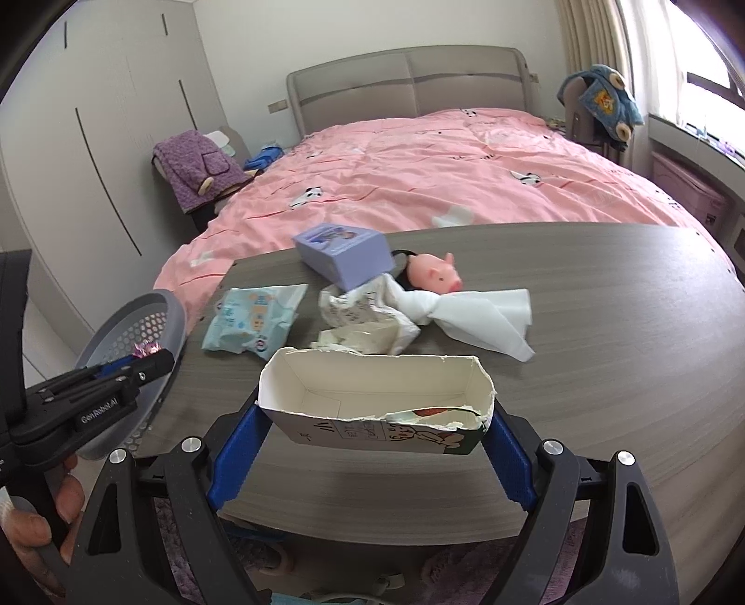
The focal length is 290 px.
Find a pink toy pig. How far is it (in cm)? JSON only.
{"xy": [436, 272], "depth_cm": 22.9}
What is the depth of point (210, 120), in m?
1.666
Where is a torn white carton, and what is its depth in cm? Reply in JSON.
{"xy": [373, 396], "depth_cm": 9.9}
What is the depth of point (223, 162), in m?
1.311
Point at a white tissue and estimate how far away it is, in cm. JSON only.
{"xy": [480, 312], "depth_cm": 18.1}
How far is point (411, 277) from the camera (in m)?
0.250
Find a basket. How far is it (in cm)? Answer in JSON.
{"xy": [145, 326], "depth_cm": 35.8}
